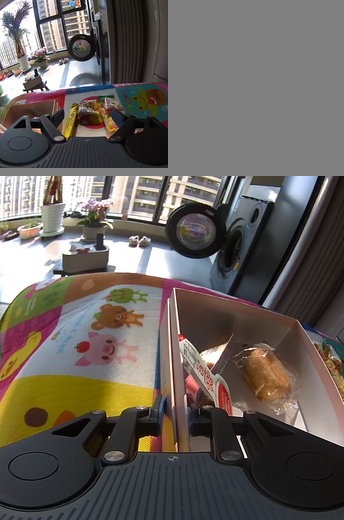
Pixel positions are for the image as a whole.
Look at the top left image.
Query: Need to know the nearer one: the yellow bar seen at (70, 123) or the washer seen at (81, 47).
(A) the yellow bar (B) the washer
Result: (A) the yellow bar
Query: Need to know the nearer one: point (65, 49) or the box seen at (34, 107).
(A) the box seen at (34, 107) (B) point (65, 49)
Result: (A) the box seen at (34, 107)
Query: Need to know the nearer one: point (56, 19) or the green-topped pouch seen at (109, 103).
(A) point (56, 19) (B) the green-topped pouch seen at (109, 103)
Result: (B) the green-topped pouch seen at (109, 103)
Query: Need to know the nearer one: point (153, 58) or point (135, 143).
(A) point (135, 143) (B) point (153, 58)
Result: (A) point (135, 143)
Query: Need to know the nearer one: point (94, 7) or point (55, 54).
(A) point (55, 54) (B) point (94, 7)
Result: (B) point (94, 7)
Query: Under 110 inches from the camera, point (15, 79)?
(A) No (B) Yes
Result: (B) Yes
Query: How far does point (56, 19) sit from point (94, 7)?
(A) 84.8 inches (B) 27.4 inches (C) 48.2 inches (D) 149.2 inches
Result: (C) 48.2 inches
